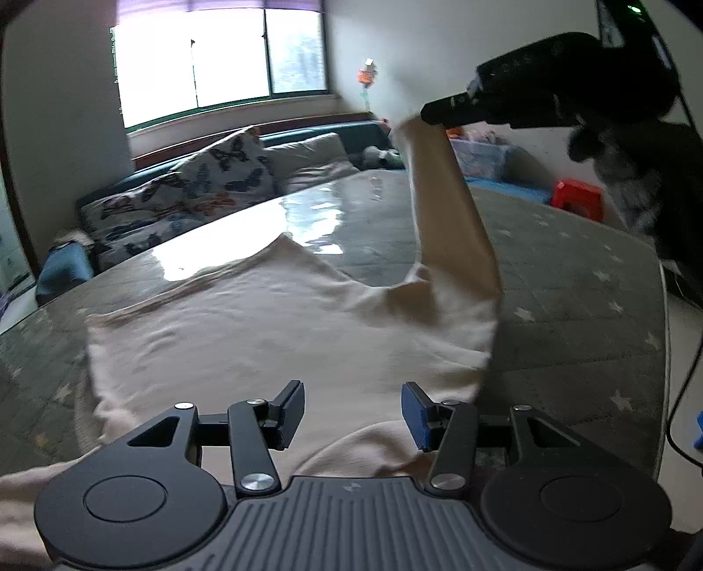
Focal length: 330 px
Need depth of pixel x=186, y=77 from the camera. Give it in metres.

1.911 m

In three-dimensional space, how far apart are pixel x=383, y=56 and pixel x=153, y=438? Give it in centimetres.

303.5 cm

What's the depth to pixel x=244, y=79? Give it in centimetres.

223.6 cm

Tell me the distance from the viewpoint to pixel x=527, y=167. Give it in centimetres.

181.0 cm

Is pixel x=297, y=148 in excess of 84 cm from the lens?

yep

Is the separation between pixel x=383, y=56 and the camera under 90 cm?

nope

